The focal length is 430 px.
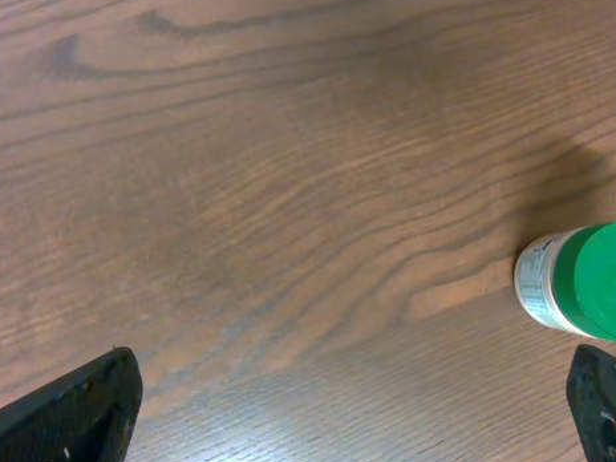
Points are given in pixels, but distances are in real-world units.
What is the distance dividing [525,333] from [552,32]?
0.23 meters

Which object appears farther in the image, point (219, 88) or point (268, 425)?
point (219, 88)

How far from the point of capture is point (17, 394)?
31.9 centimetres

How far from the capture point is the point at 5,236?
1.092ft

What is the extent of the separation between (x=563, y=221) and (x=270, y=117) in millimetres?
231

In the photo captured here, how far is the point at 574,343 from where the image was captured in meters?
0.29

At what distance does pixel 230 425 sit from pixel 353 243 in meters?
0.15

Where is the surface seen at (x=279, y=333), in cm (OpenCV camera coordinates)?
(-1.9, 7.3, 30.8)

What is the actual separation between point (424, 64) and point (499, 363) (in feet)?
0.75

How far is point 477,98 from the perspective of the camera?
0.32 metres

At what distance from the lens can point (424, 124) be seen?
0.32 meters

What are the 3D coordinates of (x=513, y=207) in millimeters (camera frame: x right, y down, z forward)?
(151, -17, 304)

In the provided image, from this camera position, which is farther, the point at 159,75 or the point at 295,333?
the point at 159,75

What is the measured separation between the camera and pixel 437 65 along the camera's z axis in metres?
0.32

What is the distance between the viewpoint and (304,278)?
31.1cm

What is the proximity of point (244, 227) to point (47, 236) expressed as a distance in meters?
0.14

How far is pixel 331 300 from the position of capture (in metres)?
0.31

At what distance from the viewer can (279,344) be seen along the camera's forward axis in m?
0.31

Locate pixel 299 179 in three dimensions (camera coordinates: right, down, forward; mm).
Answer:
(-6, -38, 320)

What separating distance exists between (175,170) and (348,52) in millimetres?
158

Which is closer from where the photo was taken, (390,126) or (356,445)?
(356,445)
